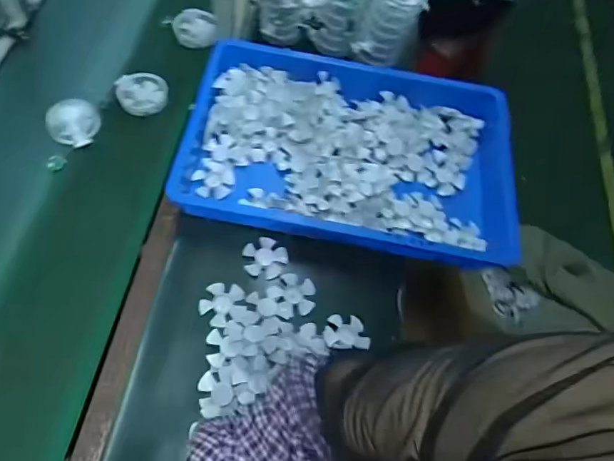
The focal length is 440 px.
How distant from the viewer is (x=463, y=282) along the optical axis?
1220 millimetres

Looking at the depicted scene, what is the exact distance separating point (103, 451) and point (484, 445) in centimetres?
54.8

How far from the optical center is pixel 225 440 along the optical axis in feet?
1.186

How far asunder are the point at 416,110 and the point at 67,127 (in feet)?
2.245

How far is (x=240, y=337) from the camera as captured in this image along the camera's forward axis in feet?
2.134

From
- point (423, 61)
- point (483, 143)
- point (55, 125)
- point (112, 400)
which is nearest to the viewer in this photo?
point (112, 400)

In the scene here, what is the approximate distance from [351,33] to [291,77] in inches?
6.59

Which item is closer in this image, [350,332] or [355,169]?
[350,332]

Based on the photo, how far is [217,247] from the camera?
0.720 m

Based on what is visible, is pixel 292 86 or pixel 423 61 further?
pixel 423 61

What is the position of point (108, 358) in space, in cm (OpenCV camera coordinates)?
(-29.6, 19.1, 63.4)

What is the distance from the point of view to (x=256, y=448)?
0.352 metres

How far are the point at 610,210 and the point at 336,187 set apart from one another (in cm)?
170.2

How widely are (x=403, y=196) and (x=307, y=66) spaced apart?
320 mm

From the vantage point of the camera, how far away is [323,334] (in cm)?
68.4

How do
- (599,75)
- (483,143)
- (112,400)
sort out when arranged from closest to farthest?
(112,400), (483,143), (599,75)

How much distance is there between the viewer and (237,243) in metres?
0.730

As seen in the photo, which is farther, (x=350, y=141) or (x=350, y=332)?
(x=350, y=141)

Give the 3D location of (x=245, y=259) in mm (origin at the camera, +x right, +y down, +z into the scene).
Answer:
(-103, 48, 727)

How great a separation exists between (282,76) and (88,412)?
0.675 meters

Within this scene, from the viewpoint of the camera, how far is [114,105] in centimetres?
83.4

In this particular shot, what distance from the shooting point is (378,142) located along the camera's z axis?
0.861 metres

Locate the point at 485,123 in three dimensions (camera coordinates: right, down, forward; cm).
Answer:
(35.0, -21.0, 89.8)
